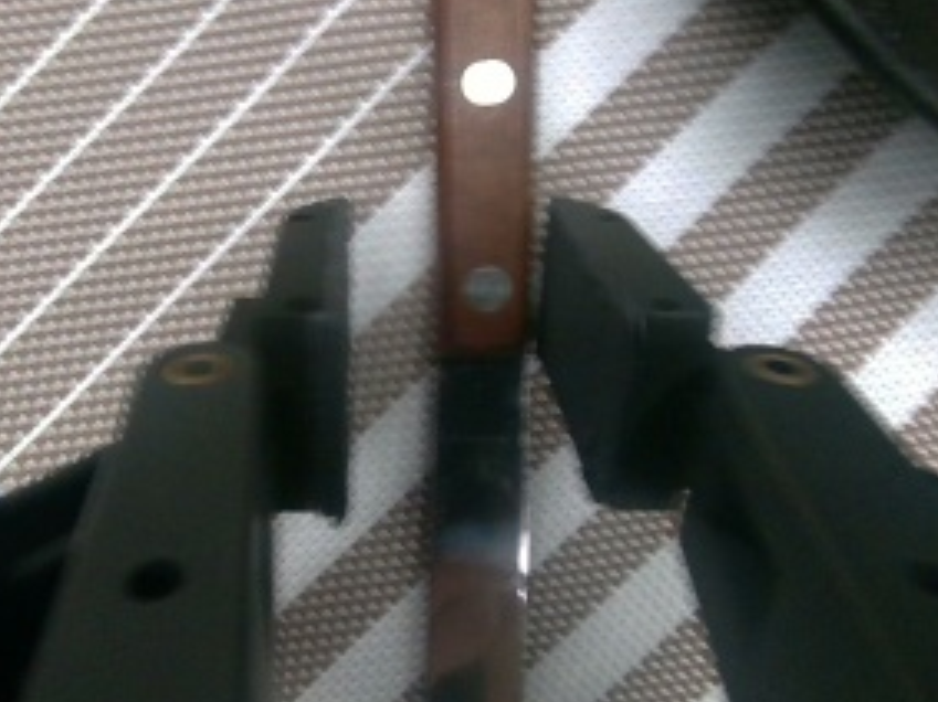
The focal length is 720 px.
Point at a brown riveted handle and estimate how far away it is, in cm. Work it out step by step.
Pixel: (482, 250)
Edges: (439, 144), (528, 144)
Apparent size = 528 - 439 = 89 px
Actual size ≈ 1.2 cm
Depth = focal length · actual size / apparent size = 720 · 1.2 / 89 = 9.7 cm
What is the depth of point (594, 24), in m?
0.105
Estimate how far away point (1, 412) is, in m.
0.106
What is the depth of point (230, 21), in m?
0.103
